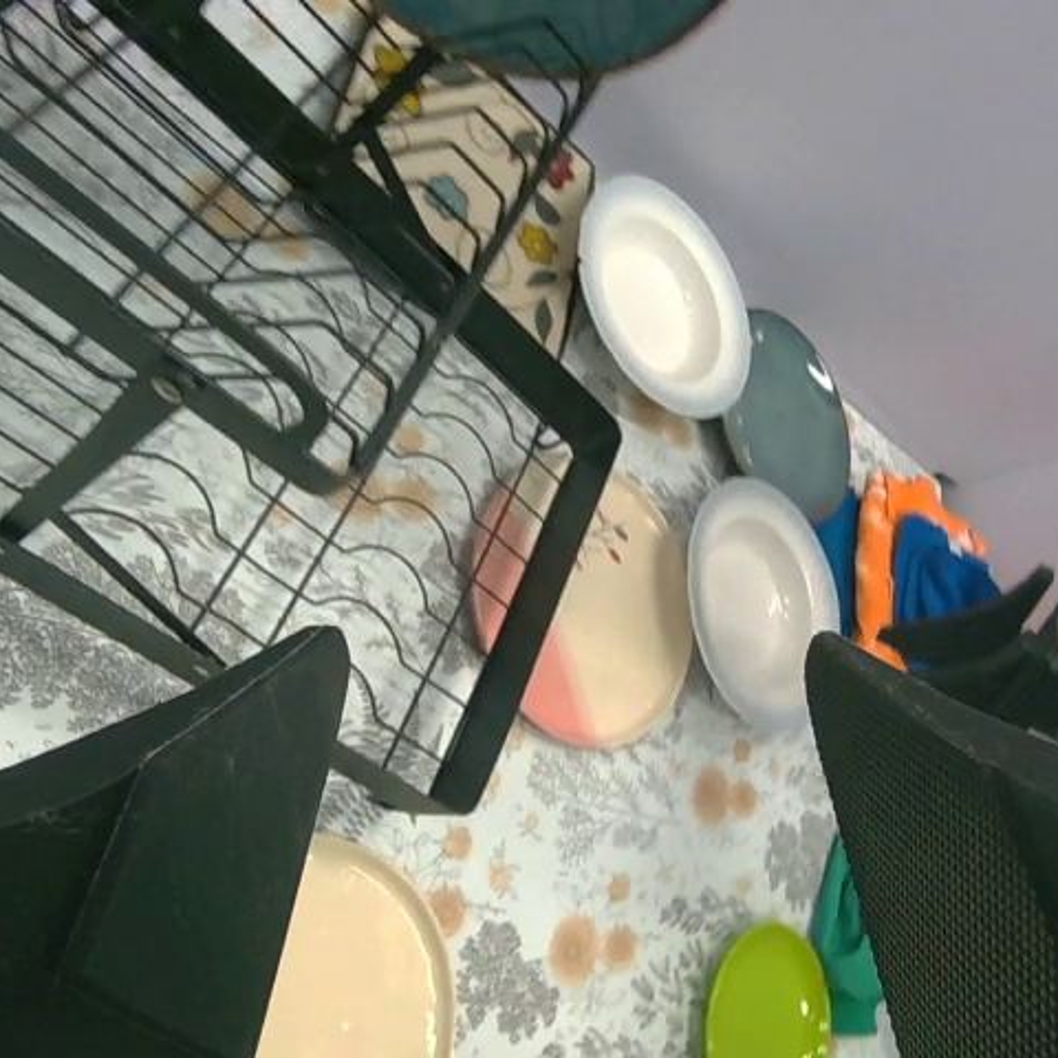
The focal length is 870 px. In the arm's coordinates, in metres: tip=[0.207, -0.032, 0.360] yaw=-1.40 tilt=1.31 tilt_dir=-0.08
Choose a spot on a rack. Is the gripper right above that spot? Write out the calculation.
Rack: pixel (206, 395)
Spot straight below the gripper: (50, 756)
Gap right in the picture ≈ -0.034 m (measured in the arm's xy plane; from this camera angle, the point appears right of the landing spot)
Gap up in the picture ≈ 0.076 m
Picture right, in the arm's axes = (cos(yaw), sin(yaw)) = (cos(-1.40), sin(-1.40)) = (0.170, -0.985)
Picture up, in the arm's axes = (-sin(yaw), cos(yaw)) = (0.985, 0.170)
Move = gap right * picture right + gap up * picture up = -0.034 * (0.170, -0.985) + 0.076 * (0.985, 0.170) = (0.069, 0.046) m
New position = tip + move = (0.207, -0.032) + (0.069, 0.046) = (0.276, 0.014) m
Distance to move = sqrt(0.069^2 + 0.046^2) = 0.083 m
Lined up (within 0.02 m)? 0.083 >= 0.02, so no
